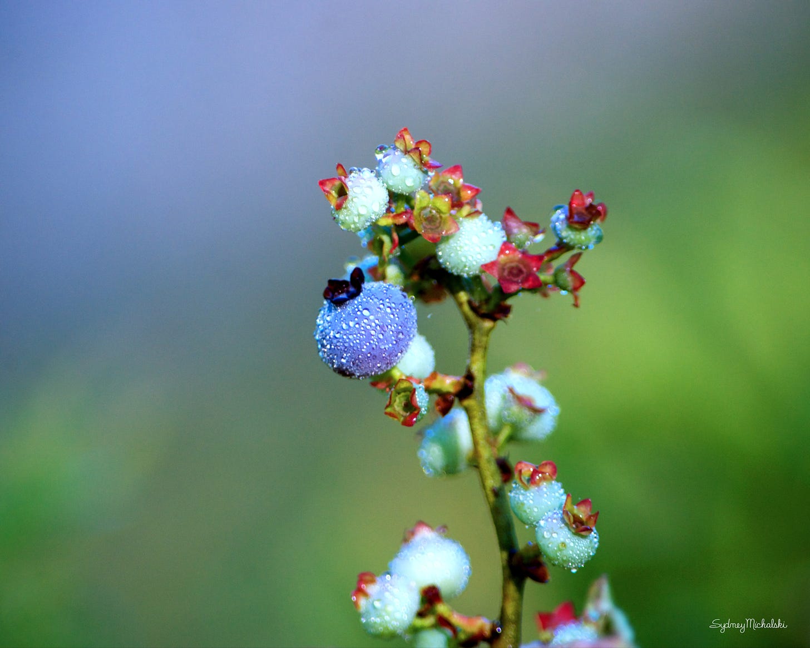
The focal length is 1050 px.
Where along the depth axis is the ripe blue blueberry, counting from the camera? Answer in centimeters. Depth: 11.9cm.
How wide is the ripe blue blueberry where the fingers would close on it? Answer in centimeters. Around 1.2cm, I'd say.
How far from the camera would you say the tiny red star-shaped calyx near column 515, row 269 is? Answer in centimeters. Maybe 12.3cm.
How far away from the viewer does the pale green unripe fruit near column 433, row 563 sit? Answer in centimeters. 12.7cm.
